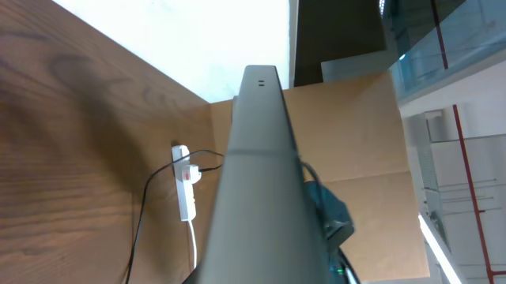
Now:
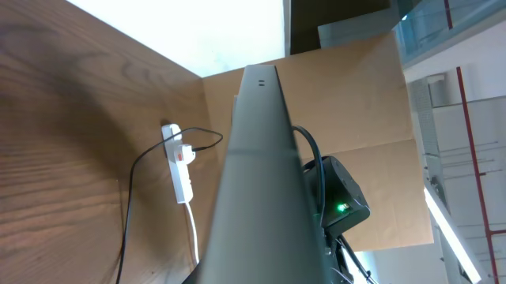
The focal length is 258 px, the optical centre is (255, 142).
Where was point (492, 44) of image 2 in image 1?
[485, 86]
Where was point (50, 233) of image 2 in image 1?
[73, 237]
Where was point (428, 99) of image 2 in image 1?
[426, 133]
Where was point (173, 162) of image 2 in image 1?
[180, 181]
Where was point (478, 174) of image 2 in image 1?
[478, 211]
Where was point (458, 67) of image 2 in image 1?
[454, 105]
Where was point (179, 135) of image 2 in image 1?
[188, 157]
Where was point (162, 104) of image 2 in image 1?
[174, 126]
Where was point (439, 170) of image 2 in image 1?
[439, 205]
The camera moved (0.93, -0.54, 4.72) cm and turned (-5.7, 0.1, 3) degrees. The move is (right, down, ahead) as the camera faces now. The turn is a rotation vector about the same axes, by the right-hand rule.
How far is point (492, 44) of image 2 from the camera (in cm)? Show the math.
Match in image 1: (485, 86)
Lens distortion: small
Corrected for the turn = (485, 86) rotated by (5.7, -0.1, -3) degrees = (487, 46)
Disparity in x = 487 - 492 = -5 px, too small to triangulate
Estimated depth ≈ 217.6 cm
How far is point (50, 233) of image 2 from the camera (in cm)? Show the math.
Match in image 1: (73, 237)
Lens distortion: small
Corrected for the turn = (73, 237) rotated by (5.7, -0.1, -3) degrees = (83, 218)
Disparity in x = 83 - 50 = 33 px
Pixels from centre = 83 - 255 = -172 px
Depth = (focal length × move right - pixels from centre × move ahead) / disparity = (258 × 0.93 - (-172) × 4.72) / 33 = (239.94 - (-811.84)) / 33 = 1051.78 / 33 = 31.9 cm
